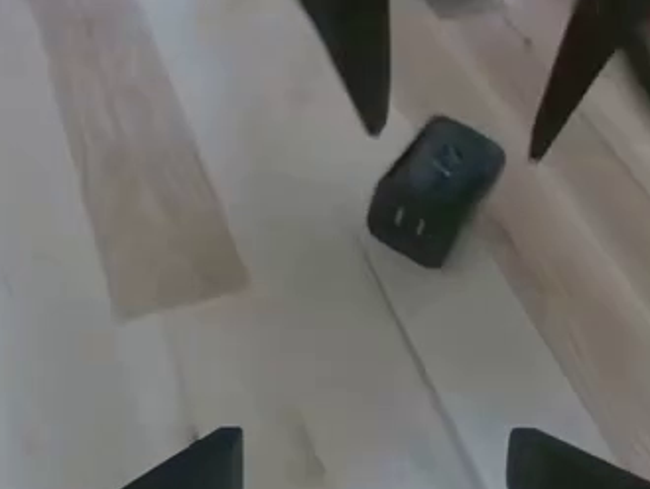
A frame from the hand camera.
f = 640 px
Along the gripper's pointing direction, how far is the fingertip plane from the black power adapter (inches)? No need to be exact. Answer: roughly 5 in
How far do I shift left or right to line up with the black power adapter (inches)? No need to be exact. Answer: right: 1 in
